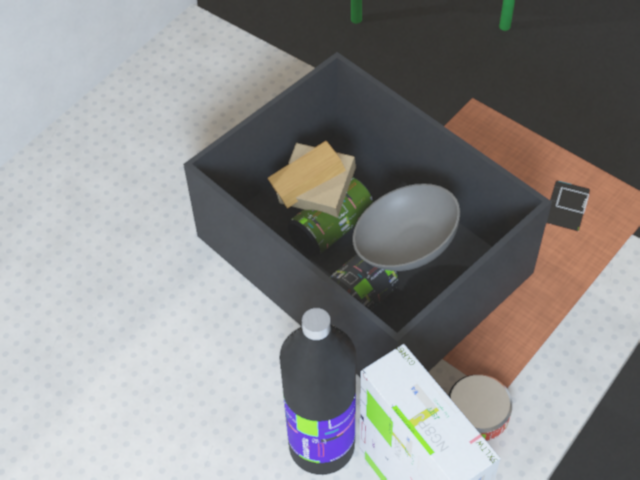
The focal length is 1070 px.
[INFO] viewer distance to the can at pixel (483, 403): 4.6 feet
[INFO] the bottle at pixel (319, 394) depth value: 3.9 feet
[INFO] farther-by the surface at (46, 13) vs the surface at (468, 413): 0.7 feet
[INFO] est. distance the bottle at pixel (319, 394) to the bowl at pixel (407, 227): 1.3 feet
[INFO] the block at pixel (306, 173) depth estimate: 5.0 feet
